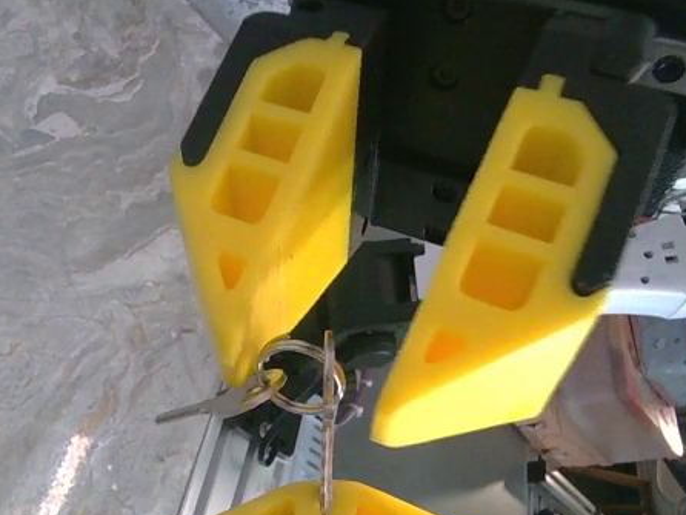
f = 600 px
Q: I'd like to know which is nearer the camera: the spot at pixel 46,494 or the spot at pixel 411,99. Answer in a sentence.
A: Weighing the spot at pixel 46,494 against the spot at pixel 411,99 for camera distance, the nearer is the spot at pixel 411,99.
Q: how far apart the spot at pixel 46,494 and the spot at pixel 640,235
Report lengths in m. No need to be exact. Answer in a sentence.
A: The real-world distance between the spot at pixel 46,494 and the spot at pixel 640,235 is approximately 0.39 m.
Q: Find the distance between the spot at pixel 260,477 and the camera. Report lengths in m. No need to be exact. Answer in a sentence.
A: Measured from the camera, the spot at pixel 260,477 is 0.46 m away.
Q: Tell me if the spot at pixel 305,460 is beyond 0.2 m from the camera. Answer yes or no.
A: yes
Q: Camera distance of the spot at pixel 8,53 in m? No need to be exact. Answer in a sentence.
A: Relative to the camera, the spot at pixel 8,53 sits at a depth of 0.40 m.
Q: Looking at this photo, what's the depth of the spot at pixel 53,205 in m? No need to be exact. Answer in a sentence.
A: The picture puts the spot at pixel 53,205 at a depth of 0.40 m.
Q: From where this photo was taken, how far away is the spot at pixel 640,235 in m? No need to be exact. Answer in a sentence.
A: The spot at pixel 640,235 is at a depth of 0.39 m.
